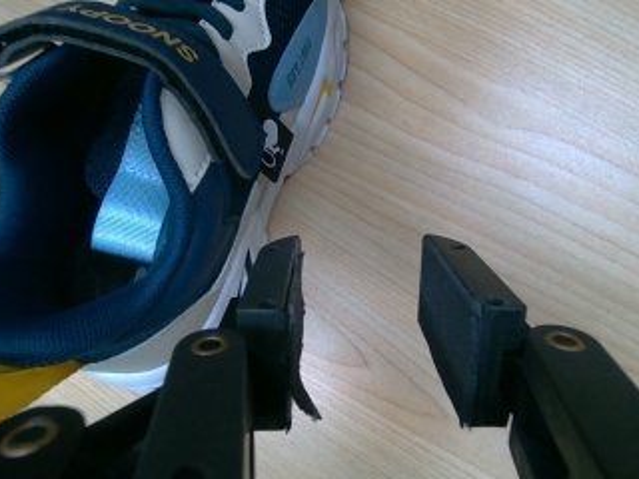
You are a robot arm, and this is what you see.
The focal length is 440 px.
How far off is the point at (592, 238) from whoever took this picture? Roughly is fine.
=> 18 centimetres.
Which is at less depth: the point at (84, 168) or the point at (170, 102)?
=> The point at (170, 102).
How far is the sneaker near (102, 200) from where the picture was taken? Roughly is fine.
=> 14 centimetres.
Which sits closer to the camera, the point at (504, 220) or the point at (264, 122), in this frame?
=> The point at (264, 122).
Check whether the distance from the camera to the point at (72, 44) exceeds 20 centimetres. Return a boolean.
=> False
